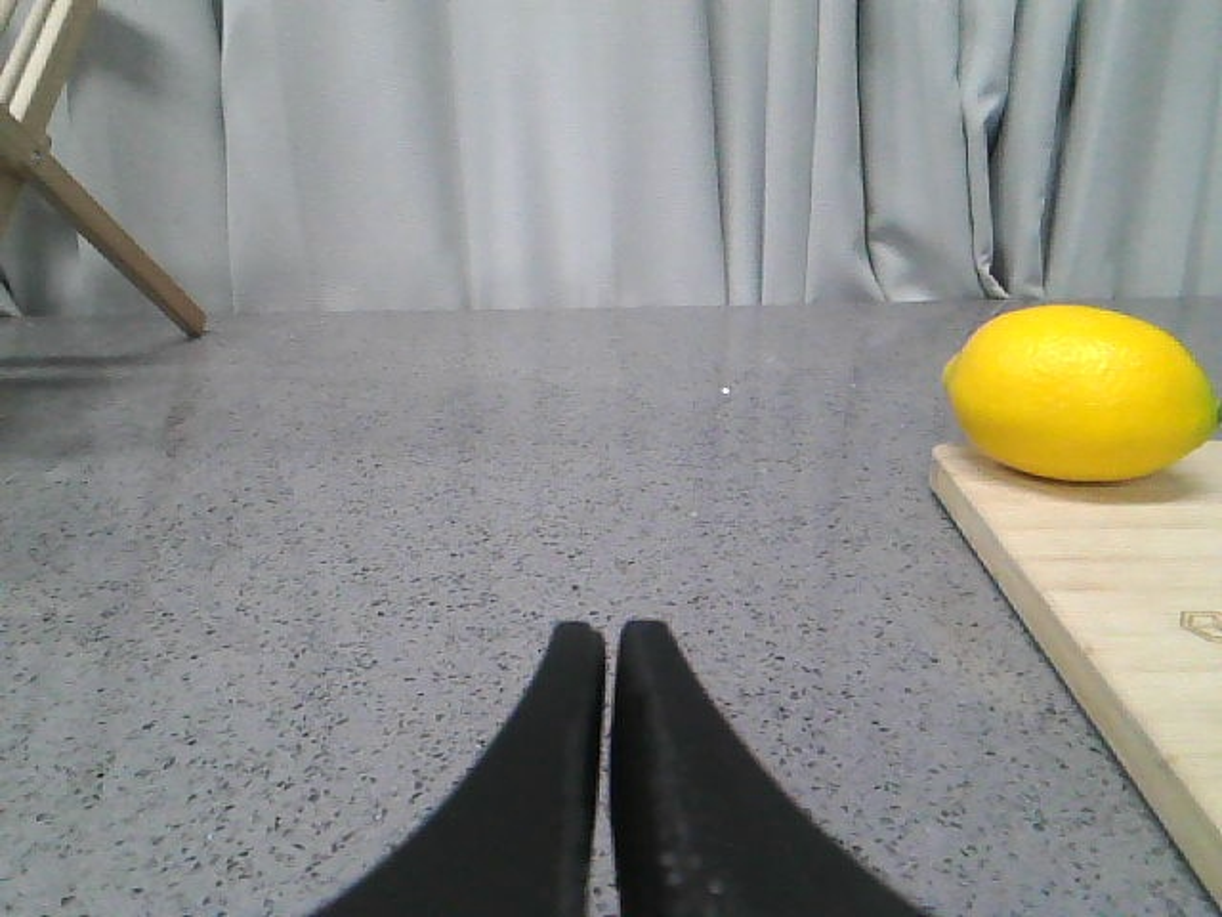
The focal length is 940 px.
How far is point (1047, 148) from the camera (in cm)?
64.9
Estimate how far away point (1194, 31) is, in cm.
65.7
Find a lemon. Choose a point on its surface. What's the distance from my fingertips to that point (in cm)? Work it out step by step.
Where the fingertips would meet: at (608, 688), depth ≈ 11.6 cm
Lemon: at (1083, 392), depth ≈ 32.0 cm
Ahead = object depth - fingertip depth = 32.0 - 11.6 = 20.4 cm
Right of the fingertips ≈ 15.9 cm
Down from the fingertips ≈ -4.2 cm
Straight-line distance = √(ahead² + right² + down²) = √(20.4² + 15.9² + (-4.2)²) = 26.2 cm
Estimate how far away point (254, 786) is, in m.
0.241
